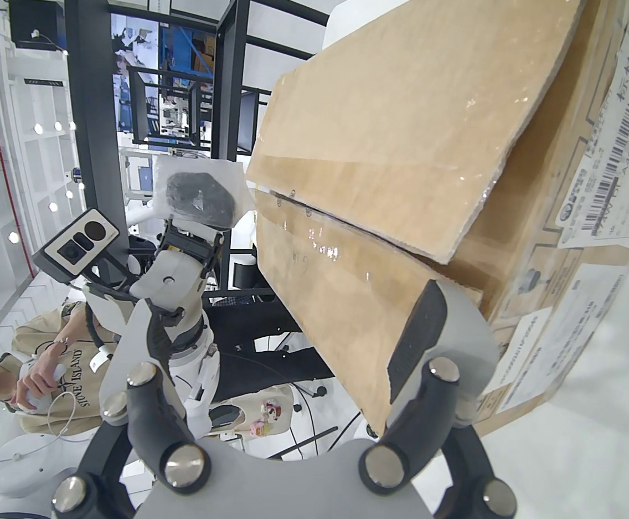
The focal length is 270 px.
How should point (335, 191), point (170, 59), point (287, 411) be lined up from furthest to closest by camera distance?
1. point (170, 59)
2. point (287, 411)
3. point (335, 191)

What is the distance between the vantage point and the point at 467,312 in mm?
85

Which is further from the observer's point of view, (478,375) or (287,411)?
(287,411)

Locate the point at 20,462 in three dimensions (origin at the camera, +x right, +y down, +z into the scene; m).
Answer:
(-0.464, 0.321, 0.339)

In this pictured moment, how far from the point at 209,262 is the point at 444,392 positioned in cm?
20.9

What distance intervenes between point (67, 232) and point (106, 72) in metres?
0.776

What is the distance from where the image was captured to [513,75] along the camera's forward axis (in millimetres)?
83

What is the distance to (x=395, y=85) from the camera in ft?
0.425

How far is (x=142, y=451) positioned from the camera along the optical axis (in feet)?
0.187

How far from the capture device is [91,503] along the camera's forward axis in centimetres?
5.1

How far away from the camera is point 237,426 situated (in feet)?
3.738

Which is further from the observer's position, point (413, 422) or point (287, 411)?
point (287, 411)

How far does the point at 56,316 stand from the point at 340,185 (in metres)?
1.121

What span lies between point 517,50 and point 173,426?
0.490 ft

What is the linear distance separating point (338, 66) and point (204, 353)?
0.298m

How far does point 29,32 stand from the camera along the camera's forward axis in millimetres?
2413

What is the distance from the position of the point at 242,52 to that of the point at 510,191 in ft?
2.397

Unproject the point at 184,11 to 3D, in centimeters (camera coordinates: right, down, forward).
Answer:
(-143.2, -273.8, 276.3)

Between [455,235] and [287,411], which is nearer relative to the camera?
[455,235]

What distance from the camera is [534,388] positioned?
17.3 centimetres

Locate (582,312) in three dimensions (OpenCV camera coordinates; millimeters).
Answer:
(163, 32, 160)

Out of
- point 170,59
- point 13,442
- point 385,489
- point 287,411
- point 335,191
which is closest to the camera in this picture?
point 385,489

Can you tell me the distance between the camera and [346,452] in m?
0.059
